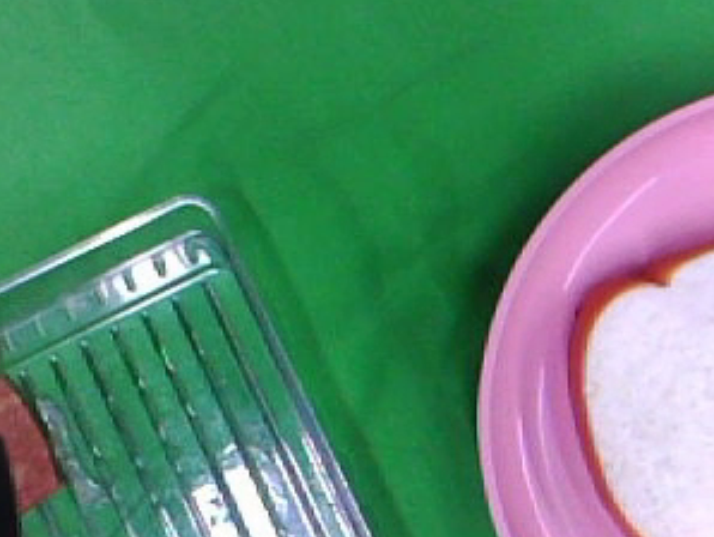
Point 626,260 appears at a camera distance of 37.9cm.
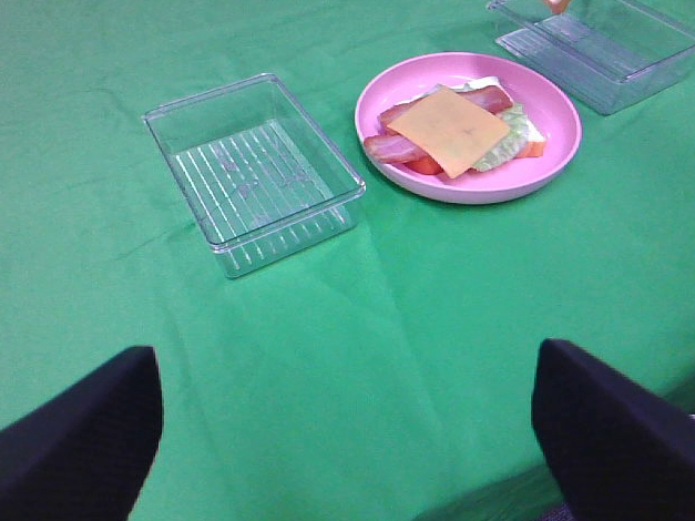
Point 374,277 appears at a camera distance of 43.8cm.
